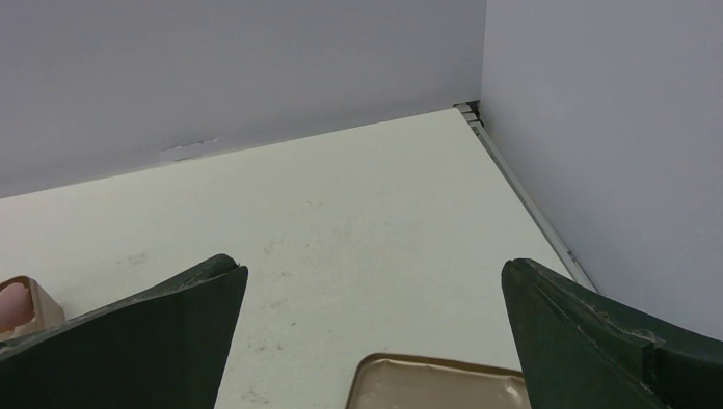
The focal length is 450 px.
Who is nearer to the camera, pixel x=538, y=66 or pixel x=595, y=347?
Pixel x=595, y=347 is in front.
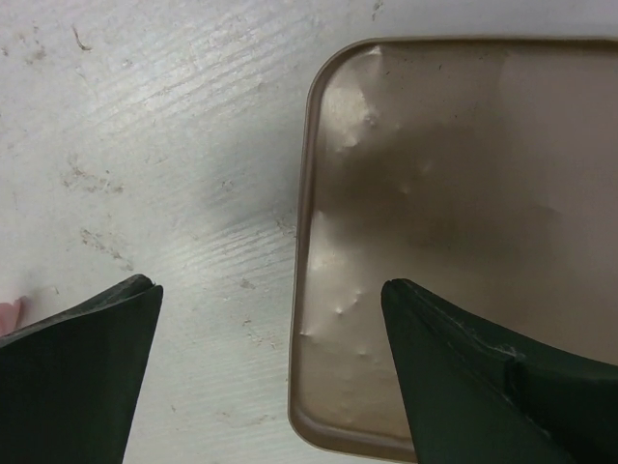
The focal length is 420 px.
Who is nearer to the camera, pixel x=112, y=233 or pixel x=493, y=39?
Pixel x=493, y=39 is in front.
